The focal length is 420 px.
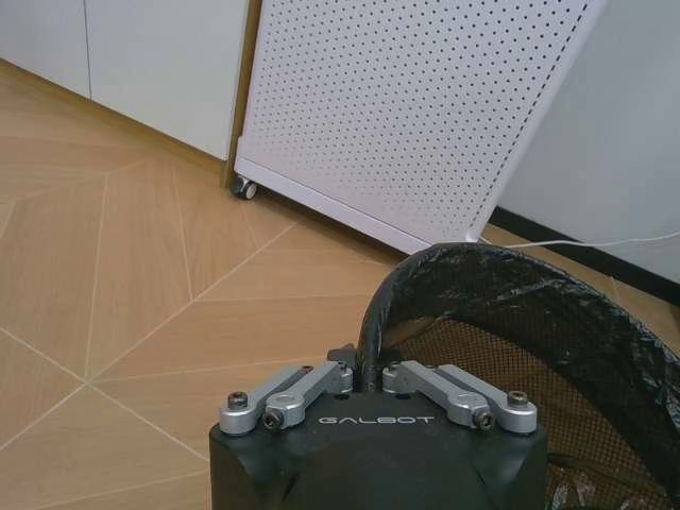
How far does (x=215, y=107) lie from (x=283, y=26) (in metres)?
0.231

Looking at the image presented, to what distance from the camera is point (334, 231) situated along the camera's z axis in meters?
0.977

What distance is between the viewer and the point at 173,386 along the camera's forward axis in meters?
0.546

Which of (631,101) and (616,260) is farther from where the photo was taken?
(616,260)

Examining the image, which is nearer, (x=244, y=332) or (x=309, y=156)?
(x=244, y=332)

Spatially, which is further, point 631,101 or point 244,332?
point 631,101

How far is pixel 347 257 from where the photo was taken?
0.905 meters

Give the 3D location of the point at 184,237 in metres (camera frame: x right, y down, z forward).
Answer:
(-0.301, -0.046, 0.807)

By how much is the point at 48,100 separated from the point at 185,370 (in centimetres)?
95.5

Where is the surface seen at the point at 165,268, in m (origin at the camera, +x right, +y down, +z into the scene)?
(-0.303, 0.012, 0.723)

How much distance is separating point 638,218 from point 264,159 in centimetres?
98.1

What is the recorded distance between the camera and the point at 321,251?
89.9cm

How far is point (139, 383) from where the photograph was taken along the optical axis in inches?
21.08

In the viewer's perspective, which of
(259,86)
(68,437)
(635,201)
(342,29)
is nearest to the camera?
(68,437)

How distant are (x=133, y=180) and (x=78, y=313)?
0.420m

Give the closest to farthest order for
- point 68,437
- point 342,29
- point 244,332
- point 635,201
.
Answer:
point 68,437 → point 244,332 → point 342,29 → point 635,201

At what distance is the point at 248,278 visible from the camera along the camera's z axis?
76.1 centimetres

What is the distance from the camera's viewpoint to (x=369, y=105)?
2.530 ft

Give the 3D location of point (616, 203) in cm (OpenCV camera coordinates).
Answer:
(73.8, -15.5, 110.7)

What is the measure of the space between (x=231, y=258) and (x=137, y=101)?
0.476 meters

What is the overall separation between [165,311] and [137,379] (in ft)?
0.423

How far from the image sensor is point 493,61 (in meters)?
0.661

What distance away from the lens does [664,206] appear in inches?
42.02
